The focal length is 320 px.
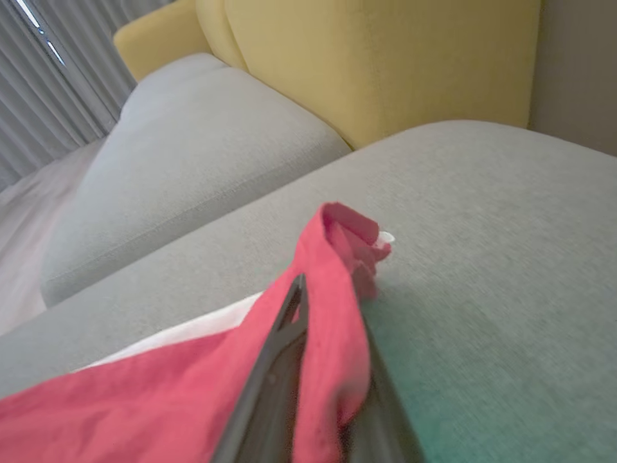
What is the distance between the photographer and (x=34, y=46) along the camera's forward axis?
8.826 ft

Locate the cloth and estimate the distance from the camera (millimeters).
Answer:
(161, 386), 168 millimeters

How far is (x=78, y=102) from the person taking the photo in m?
2.97

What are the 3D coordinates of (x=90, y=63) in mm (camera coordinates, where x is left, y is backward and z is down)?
(1901, -2868, -1463)

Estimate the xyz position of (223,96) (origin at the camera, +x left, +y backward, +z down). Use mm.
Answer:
(225, -871, -356)

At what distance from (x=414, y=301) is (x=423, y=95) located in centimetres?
39.0

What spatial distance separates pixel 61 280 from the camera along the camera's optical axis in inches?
18.72

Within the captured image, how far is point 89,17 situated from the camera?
272.4 centimetres

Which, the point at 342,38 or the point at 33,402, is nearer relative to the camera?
the point at 33,402

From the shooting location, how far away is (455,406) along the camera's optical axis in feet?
0.44

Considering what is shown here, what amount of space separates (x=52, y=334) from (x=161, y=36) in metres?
2.54

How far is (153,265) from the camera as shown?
0.30m

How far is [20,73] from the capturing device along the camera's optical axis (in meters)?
2.74

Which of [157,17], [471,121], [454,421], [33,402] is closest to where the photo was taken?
[454,421]

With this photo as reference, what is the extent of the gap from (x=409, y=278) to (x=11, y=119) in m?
3.94

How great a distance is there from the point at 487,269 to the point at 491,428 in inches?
3.60

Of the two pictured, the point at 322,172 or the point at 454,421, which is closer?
the point at 454,421

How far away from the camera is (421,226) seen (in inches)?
9.09
